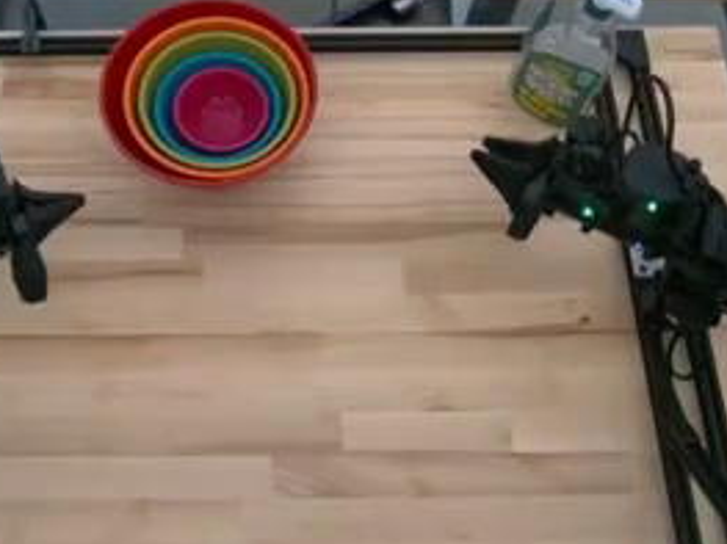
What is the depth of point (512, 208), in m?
0.880
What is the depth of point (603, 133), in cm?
90.4
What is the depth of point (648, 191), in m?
0.813
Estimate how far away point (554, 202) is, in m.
0.926
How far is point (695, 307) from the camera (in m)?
0.923
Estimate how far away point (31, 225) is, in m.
0.923
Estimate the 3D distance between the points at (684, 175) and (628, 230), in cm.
9.4
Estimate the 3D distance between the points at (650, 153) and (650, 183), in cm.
3.3
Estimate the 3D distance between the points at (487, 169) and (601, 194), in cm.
12.0
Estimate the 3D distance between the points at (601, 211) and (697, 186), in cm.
10.8
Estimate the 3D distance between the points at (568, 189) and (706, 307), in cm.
19.4
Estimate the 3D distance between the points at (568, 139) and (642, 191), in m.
0.098
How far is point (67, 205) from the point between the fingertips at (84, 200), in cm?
2.5
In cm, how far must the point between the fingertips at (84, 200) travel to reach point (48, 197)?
4.1
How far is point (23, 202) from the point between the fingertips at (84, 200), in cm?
6.8
